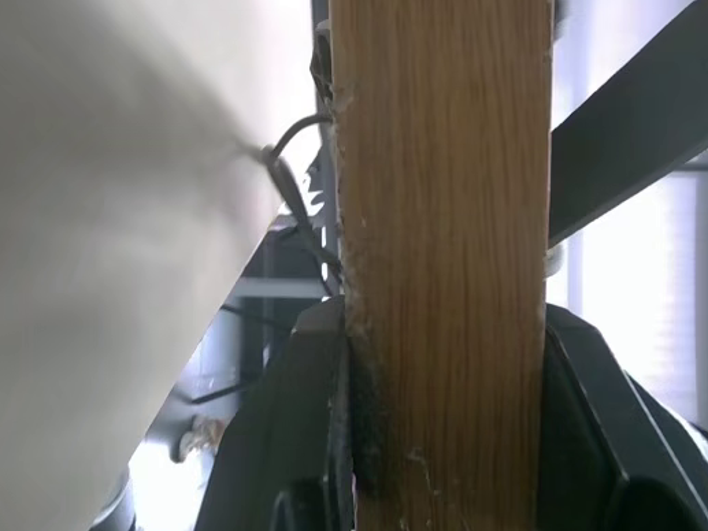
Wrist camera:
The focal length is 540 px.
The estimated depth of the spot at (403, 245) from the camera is 7.1 centimeters.
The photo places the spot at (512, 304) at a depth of 7.0 centimeters.
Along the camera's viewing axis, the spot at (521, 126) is 6.9 centimeters out.
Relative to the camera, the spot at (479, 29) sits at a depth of 6.8 centimeters.
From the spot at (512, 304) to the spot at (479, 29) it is 3.5 centimeters.
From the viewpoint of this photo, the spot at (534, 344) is 7.1 centimeters away.
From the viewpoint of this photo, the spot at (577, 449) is 6.1 centimeters away.
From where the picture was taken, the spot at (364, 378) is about 7.3 centimeters away.
